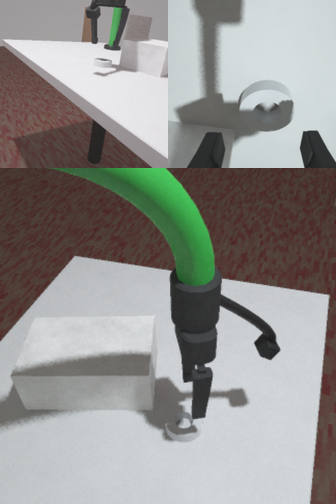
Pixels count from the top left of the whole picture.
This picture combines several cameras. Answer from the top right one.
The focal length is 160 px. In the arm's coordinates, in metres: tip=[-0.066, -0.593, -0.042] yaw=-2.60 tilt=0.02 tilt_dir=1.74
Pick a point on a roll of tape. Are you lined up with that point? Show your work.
Roll of tape: pixel (264, 94)
Where the gripper would land: (262, 100)
Error right in the picture ≈ 0.002 m
Error up in the picture ≈ 0.007 m
Picture right, in the arm's axes = (cos(yaw), sin(yaw)) = (cos(-2.60), sin(-2.60)) = (-0.857, -0.516)
Picture up, in the arm's axes = (-sin(yaw), cos(yaw)) = (0.516, -0.857)
Move = error right × picture right + error up × picture up = 0.002 × (-0.857, -0.516) + 0.007 × (0.516, -0.857) = (0.002, -0.007) m
Goal = tip + move = (-0.066, -0.593) + (0.002, -0.007) = (-0.064, -0.600) m
Length of the move = √(0.002² + (-0.007)²) = 0.007 m
Lined up (within 0.02 m)? 0.007 < 0.02, so yes
